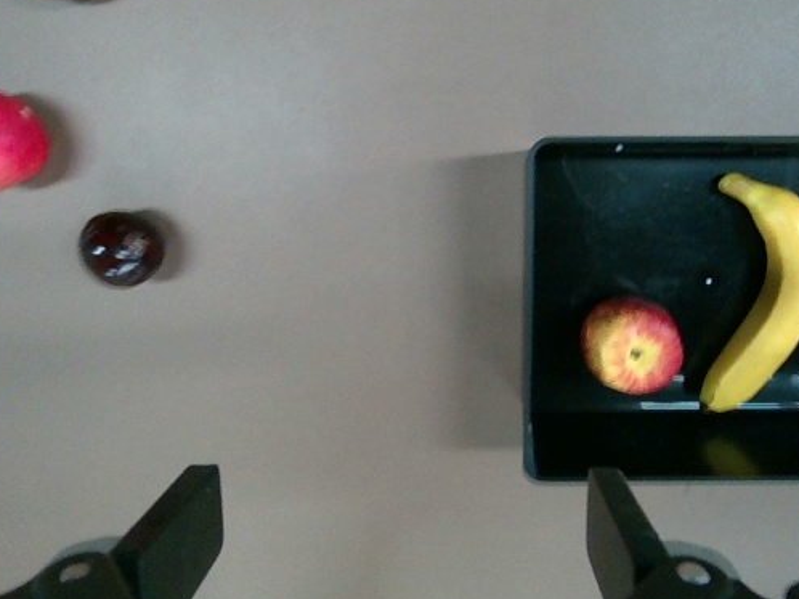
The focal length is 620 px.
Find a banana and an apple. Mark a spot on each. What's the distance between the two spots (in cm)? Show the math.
Banana: at (775, 297), depth ≈ 47.4 cm
Apple: at (631, 346), depth ≈ 45.6 cm
Offset across the image ≈ 12.2 cm
Depth offset = 47.4 − 45.6 = 1.8 cm
Total distance = √(offset across the image² + depth offset²) = √(12.2² + 1.8²) = 12.3 cm
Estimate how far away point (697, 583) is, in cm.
10.2
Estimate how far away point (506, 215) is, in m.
0.504
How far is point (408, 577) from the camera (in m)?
0.576
